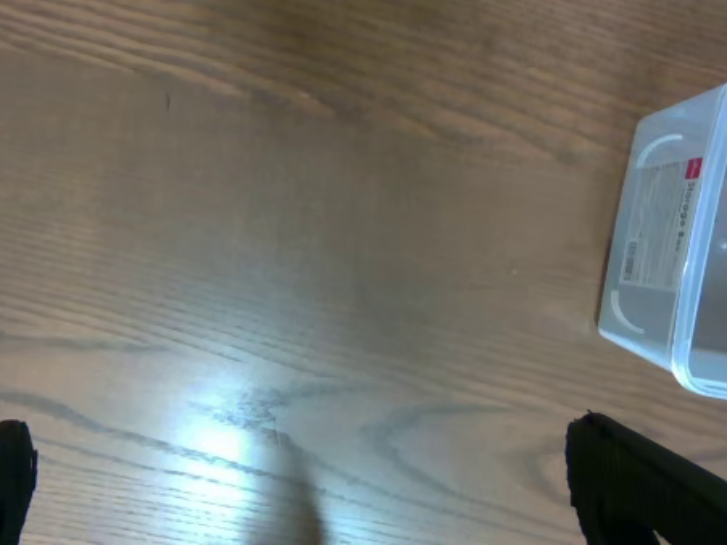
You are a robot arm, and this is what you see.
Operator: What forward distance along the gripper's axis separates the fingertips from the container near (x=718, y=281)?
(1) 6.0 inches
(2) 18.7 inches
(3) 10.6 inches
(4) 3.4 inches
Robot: 3
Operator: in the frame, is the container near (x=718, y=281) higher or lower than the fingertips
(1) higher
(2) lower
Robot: 1
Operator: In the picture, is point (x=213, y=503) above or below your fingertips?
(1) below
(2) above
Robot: 1
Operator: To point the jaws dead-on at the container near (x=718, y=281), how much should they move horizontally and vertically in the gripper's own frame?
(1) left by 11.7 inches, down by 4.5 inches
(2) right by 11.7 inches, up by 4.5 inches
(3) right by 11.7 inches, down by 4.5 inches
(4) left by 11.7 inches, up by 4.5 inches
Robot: 3
